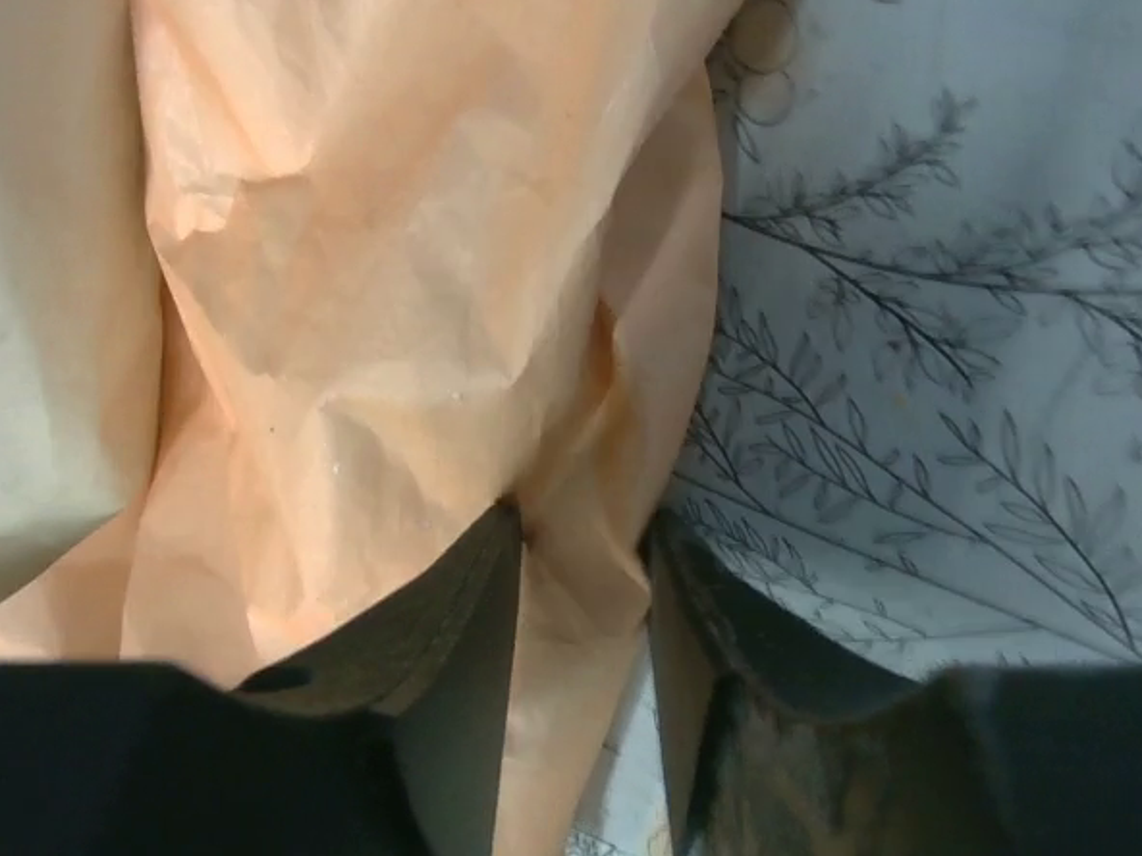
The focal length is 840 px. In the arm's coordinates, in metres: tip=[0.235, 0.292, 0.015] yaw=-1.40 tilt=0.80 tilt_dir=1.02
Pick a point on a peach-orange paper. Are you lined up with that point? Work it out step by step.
Peach-orange paper: pixel (433, 199)
Spot straight below the gripper: (582, 524)
Gap right in the picture ≈ -0.018 m
Gap up in the picture ≈ 0.057 m
Picture right, in the arm's axes = (cos(yaw), sin(yaw)) = (cos(-1.40), sin(-1.40)) = (0.170, -0.985)
Picture up, in the arm's axes = (-sin(yaw), cos(yaw)) = (0.985, 0.170)
Move = gap right × picture right + gap up × picture up = -0.018 × (0.170, -0.985) + 0.057 × (0.985, 0.170) = (0.053, 0.027) m
Target = tip + move = (0.235, 0.292) + (0.053, 0.027) = (0.288, 0.319) m
Length of the move = √(0.053² + 0.027²) = 0.059 m
Lined up (within 0.02 m)? 0.059 ≥ 0.02, so no
